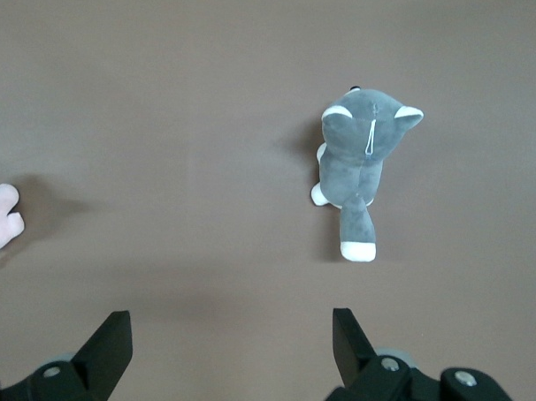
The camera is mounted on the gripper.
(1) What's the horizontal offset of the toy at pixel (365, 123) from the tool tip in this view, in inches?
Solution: That's 7 inches right.
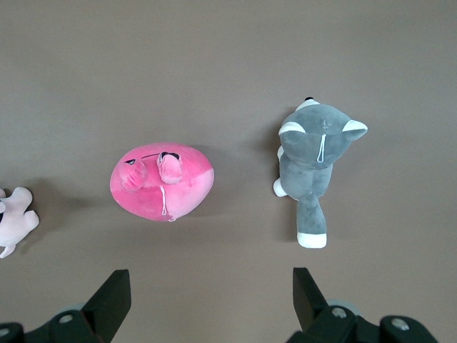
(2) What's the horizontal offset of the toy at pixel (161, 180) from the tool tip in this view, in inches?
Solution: That's 4 inches left.
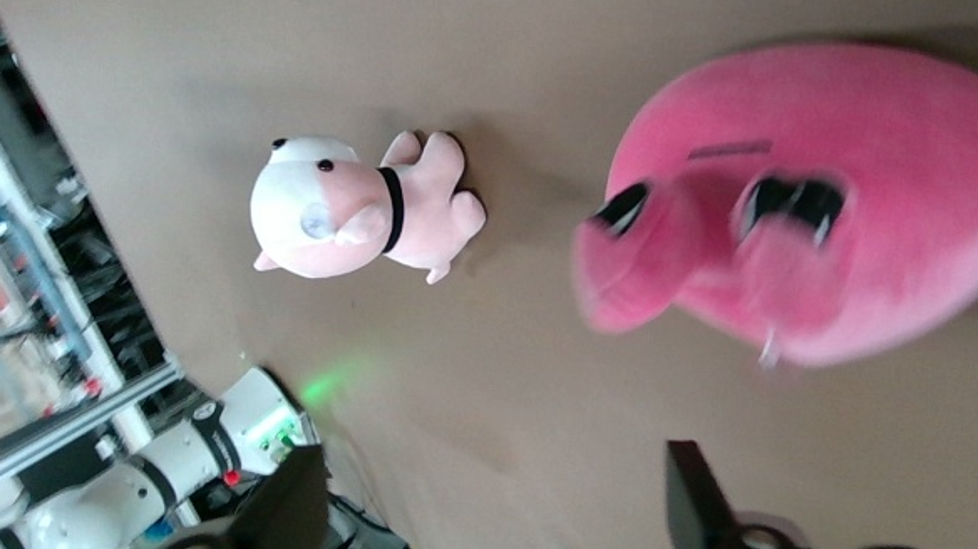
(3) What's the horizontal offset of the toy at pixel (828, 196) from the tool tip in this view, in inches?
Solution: That's 4 inches right.
